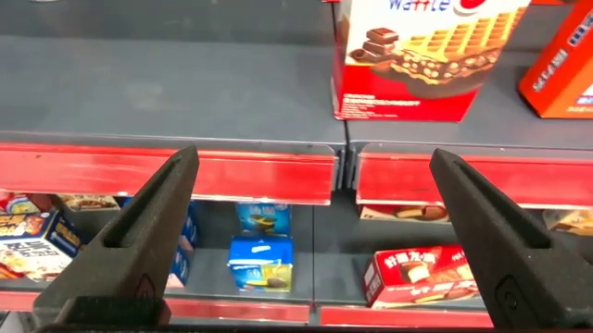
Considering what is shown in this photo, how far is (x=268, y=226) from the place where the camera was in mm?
570

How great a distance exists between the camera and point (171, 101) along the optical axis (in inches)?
9.79

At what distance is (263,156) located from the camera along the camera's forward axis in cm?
21.5

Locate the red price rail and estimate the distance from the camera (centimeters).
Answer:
(250, 171), 22.1 centimeters

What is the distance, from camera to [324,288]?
539mm

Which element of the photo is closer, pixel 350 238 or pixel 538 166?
pixel 538 166

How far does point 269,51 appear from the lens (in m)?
0.295

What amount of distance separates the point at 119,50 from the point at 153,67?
52 mm

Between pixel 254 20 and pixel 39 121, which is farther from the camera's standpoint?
pixel 254 20

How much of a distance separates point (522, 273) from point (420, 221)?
580 mm

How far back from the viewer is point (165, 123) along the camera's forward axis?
0.232 meters

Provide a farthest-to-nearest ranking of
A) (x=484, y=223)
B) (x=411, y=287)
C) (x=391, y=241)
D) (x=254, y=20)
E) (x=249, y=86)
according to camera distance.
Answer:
(x=391, y=241)
(x=411, y=287)
(x=254, y=20)
(x=249, y=86)
(x=484, y=223)

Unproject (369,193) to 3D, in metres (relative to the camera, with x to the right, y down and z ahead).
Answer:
(0.054, 0.020, 0.220)

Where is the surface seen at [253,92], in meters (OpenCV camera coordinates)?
(-0.035, -0.062, 0.256)

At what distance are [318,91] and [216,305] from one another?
0.451m

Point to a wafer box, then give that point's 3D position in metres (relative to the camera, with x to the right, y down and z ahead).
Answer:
(417,65), at (0.077, -0.063, 0.190)

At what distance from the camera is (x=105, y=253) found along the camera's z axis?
73 mm

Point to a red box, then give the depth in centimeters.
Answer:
[422,276], 45.6 centimeters

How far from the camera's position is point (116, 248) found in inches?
2.93

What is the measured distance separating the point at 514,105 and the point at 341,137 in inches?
5.74
